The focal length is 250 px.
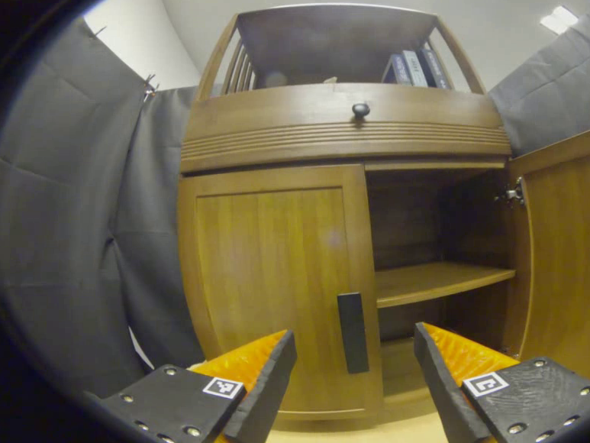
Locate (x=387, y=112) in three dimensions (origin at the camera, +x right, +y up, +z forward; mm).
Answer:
(145, 205, 345)

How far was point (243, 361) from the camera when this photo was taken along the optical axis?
0.103 m

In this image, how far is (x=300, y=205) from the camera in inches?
13.28

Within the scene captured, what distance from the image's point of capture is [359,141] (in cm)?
34.3

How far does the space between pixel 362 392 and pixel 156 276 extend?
907 mm

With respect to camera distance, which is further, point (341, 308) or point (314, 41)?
point (314, 41)

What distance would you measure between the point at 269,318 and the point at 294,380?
5.55 inches

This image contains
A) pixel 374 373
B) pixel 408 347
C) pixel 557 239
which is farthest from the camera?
pixel 408 347

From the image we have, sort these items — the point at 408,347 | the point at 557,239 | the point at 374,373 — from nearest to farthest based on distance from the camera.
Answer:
the point at 557,239
the point at 374,373
the point at 408,347

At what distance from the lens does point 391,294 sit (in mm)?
366

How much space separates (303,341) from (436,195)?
0.612m

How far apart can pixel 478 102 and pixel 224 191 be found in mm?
504

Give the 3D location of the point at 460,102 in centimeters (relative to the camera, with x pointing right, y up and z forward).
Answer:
(30.0, 25.9, 33.0)

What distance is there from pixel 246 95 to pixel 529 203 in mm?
542

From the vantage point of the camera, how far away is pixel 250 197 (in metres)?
0.344

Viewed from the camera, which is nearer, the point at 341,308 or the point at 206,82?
the point at 341,308

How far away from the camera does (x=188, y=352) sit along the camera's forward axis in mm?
880

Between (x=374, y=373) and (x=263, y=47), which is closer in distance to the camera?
(x=374, y=373)

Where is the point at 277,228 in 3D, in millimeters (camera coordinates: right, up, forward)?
(-25, -11, 338)

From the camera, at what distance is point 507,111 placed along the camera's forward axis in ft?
2.688

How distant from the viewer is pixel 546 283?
0.732 feet

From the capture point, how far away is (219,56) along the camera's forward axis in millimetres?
458

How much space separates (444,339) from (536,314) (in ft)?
1.227
